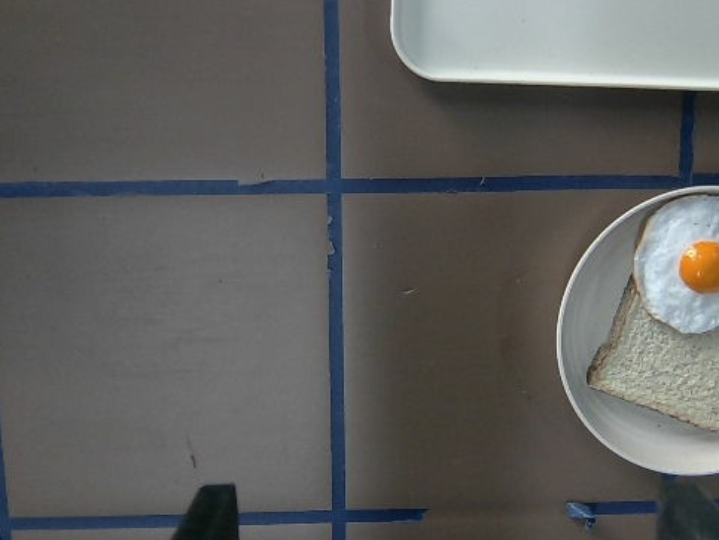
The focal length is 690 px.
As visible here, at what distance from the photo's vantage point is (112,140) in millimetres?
462

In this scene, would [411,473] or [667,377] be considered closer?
[667,377]

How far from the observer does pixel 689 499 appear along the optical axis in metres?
0.132

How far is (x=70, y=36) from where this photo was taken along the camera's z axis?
0.452 meters

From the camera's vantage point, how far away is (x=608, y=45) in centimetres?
44.6

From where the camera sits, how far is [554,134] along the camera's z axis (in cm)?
45.8

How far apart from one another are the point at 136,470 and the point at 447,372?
231 mm

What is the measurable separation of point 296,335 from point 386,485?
0.127 metres

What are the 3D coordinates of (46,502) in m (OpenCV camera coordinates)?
(-0.222, 0.165, 0.504)

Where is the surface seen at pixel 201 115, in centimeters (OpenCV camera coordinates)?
(-10.4, -10.2, 45.9)

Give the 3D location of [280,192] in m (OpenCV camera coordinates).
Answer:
(-0.053, -0.052, 0.467)

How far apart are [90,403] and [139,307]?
7.8cm

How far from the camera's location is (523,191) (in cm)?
46.4

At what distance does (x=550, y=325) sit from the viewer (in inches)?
18.83

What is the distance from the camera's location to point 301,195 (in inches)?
18.37

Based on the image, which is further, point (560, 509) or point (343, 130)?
point (560, 509)

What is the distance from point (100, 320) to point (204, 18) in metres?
0.215

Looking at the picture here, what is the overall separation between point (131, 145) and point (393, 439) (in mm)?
270

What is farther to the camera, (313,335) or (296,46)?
(313,335)

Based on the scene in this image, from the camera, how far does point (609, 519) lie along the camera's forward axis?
0.501 m

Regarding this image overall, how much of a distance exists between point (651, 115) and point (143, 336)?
0.377 meters
